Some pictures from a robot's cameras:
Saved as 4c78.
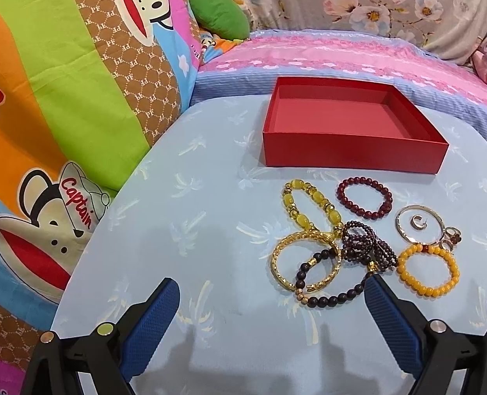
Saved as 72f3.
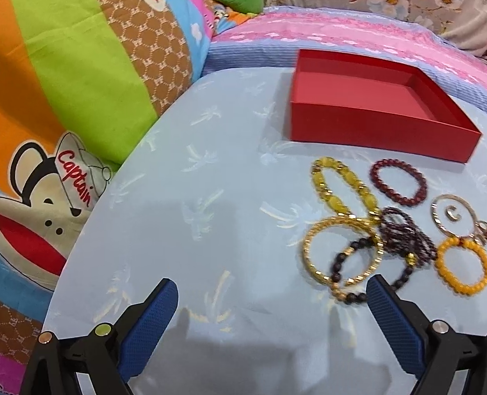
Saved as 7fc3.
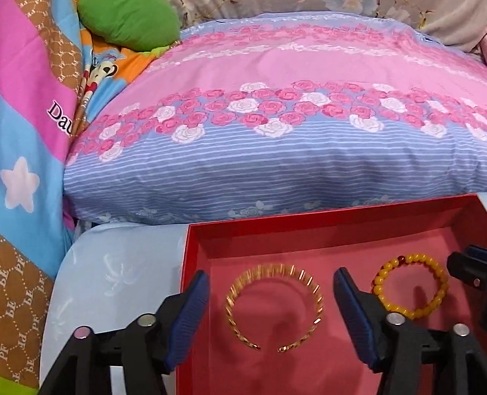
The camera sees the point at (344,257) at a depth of 18 cm.
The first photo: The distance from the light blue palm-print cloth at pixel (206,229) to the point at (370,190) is 19 cm.
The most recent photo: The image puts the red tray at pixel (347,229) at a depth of 17 cm.
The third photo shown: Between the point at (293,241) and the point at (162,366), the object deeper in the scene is the point at (293,241).
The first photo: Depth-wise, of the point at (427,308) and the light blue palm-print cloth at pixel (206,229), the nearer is the point at (427,308).
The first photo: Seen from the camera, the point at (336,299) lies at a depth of 17 cm.
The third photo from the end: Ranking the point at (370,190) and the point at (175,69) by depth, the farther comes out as the point at (175,69).
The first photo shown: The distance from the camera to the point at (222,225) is 25 cm.
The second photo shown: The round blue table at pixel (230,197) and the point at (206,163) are 6 cm apart.
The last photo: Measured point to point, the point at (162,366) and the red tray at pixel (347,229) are 15 cm apart.
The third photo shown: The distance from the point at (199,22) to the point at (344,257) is 96 cm.
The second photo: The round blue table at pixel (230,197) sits 22 cm from the camera.
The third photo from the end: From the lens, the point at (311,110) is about 41 cm away.
